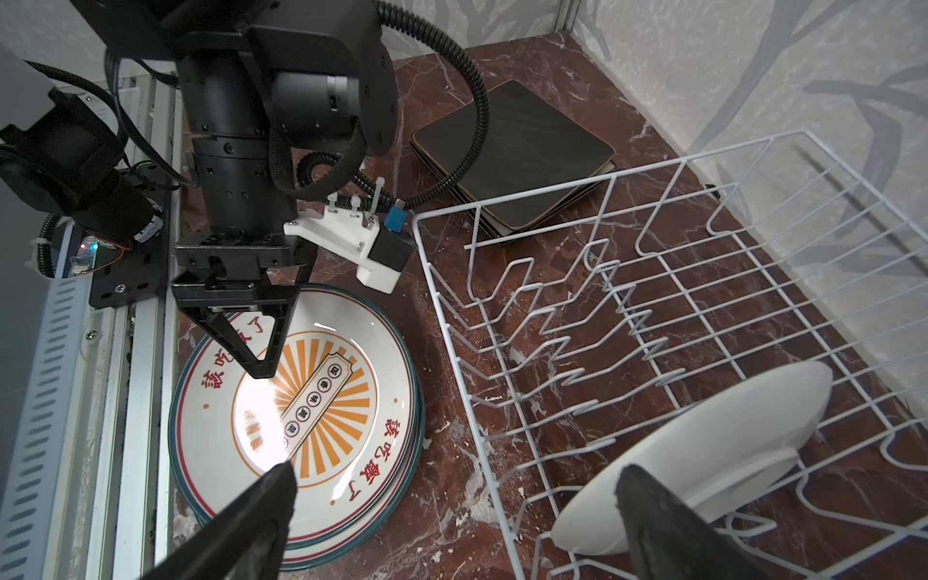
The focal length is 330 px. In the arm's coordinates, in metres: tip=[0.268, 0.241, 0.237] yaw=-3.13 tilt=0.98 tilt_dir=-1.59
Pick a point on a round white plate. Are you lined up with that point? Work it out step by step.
Round white plate: at (704, 453)
Going straight down, the gripper lands at: (437, 485)
Offset right in the image ≈ 0.127 m
Offset up in the image ≈ 0.011 m
Image right, in the arm's axes = (cos(yaw), sin(yaw)) = (cos(-3.13), sin(-3.13)) = (-1.000, -0.012)
Image up, in the arm's axes = (-sin(yaw), cos(yaw)) = (0.012, -1.000)
Move = offset right · image right + offset up · image up = 0.127 · (-1.000, -0.012) + 0.011 · (0.012, -1.000) = (-0.127, -0.013) m
New position = tip + move = (0.268, 0.241) + (-0.127, -0.013) = (0.141, 0.228) m
Length of the move = √((-0.127)² + (-0.013)²) = 0.128 m
Lined up (within 0.02 m)? 0.128 ≥ 0.02, so no
